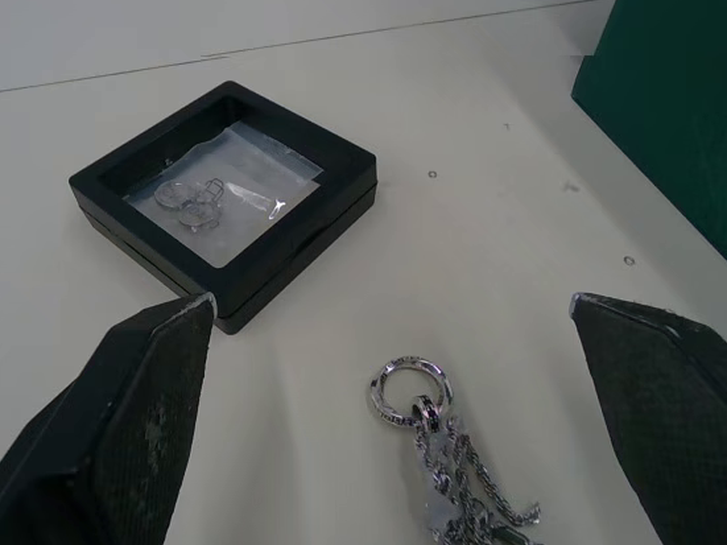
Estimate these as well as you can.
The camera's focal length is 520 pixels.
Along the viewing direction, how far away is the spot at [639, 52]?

It's 17.8 cm away.

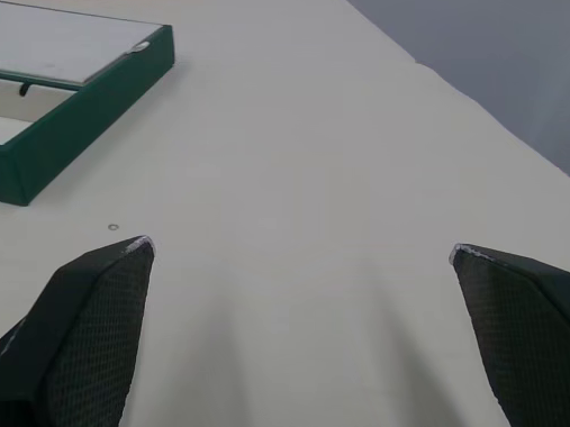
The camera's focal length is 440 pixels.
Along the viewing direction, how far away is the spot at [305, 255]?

It's 15.5 cm away.

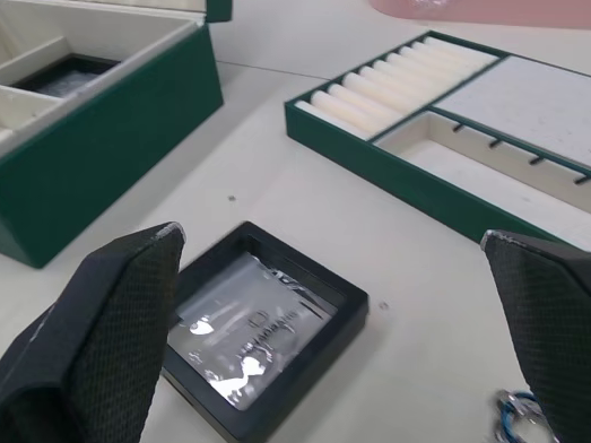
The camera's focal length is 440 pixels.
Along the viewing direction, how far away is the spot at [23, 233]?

It's 20.1 cm away.

